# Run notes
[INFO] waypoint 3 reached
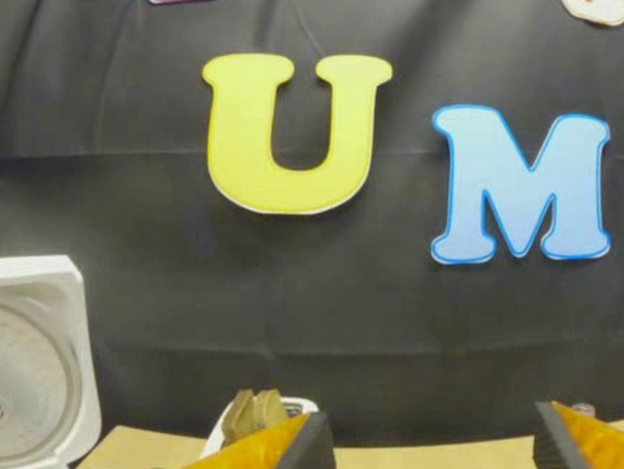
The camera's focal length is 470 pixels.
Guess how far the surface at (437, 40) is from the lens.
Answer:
0.833 metres
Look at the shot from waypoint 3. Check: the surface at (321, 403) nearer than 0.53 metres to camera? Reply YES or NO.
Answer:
NO
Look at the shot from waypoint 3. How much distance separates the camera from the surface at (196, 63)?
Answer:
0.876 metres
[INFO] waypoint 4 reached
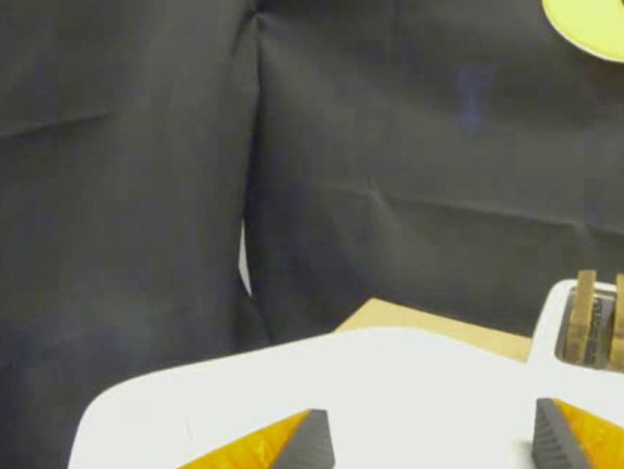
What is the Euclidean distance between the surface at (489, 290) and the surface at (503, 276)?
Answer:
0.045 metres
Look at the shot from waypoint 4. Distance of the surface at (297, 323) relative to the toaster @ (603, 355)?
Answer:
0.784 metres
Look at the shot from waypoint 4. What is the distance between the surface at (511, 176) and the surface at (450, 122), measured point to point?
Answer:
0.145 metres
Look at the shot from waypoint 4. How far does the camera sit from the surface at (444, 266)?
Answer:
0.804 metres
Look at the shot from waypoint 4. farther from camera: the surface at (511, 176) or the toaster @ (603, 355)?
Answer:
the surface at (511, 176)
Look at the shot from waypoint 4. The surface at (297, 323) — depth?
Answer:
1.067 metres
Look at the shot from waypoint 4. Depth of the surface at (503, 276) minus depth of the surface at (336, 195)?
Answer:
-0.138 metres
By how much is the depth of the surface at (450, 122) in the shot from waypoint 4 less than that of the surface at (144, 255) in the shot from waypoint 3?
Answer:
0.185 metres
